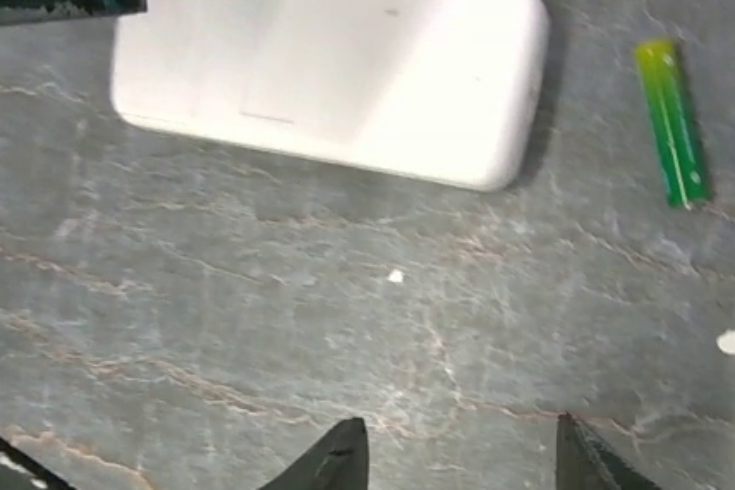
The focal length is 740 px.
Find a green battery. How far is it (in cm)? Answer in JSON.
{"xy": [656, 55], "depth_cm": 18.9}
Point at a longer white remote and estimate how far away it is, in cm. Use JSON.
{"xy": [363, 67], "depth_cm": 20.6}
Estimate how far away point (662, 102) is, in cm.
19.0
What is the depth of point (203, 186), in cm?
24.4
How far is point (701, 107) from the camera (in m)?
0.196
